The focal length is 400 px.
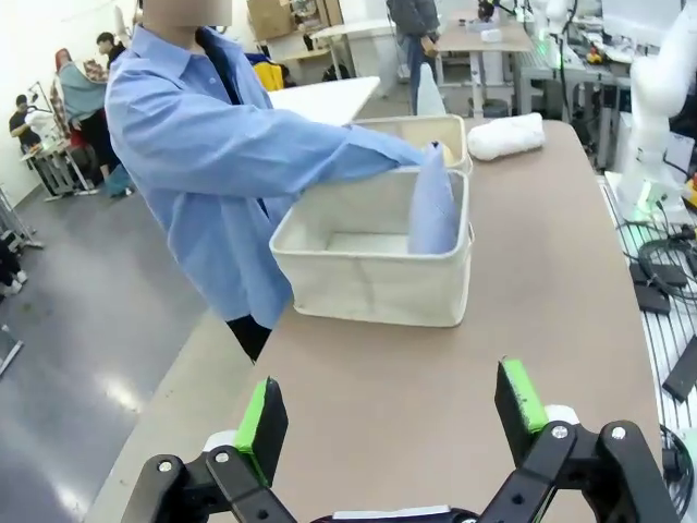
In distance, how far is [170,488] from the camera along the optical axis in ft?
0.260

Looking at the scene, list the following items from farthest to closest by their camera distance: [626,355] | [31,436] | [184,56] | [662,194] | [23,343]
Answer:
[23,343] → [31,436] → [662,194] → [184,56] → [626,355]

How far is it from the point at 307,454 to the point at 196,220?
39.9cm

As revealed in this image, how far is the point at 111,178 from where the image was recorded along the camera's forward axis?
11.447 ft

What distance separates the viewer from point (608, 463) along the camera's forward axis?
0.076 metres

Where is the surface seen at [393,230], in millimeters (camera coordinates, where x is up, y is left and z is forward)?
(70, -88, 748)

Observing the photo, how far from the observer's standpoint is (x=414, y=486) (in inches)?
16.16

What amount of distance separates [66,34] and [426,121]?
17.087ft

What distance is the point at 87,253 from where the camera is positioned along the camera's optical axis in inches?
112.22

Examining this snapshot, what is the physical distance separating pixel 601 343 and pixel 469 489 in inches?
11.27

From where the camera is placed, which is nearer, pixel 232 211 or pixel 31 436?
pixel 232 211

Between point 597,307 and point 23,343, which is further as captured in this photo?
point 23,343

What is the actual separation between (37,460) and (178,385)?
100.1cm

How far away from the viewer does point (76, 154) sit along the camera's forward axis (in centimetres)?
344.0

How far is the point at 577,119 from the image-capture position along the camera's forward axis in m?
2.192

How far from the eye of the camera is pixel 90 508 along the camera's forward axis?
1232 mm

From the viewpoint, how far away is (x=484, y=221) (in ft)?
2.410

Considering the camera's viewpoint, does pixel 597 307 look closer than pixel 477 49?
Yes

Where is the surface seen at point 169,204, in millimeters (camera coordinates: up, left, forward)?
(99, 280, 574)

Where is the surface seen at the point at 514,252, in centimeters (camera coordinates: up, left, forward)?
(2.6, -29.6, 65.8)

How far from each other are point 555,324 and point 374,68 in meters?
3.829

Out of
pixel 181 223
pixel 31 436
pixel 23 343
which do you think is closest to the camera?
pixel 181 223

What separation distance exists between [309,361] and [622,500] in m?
0.531
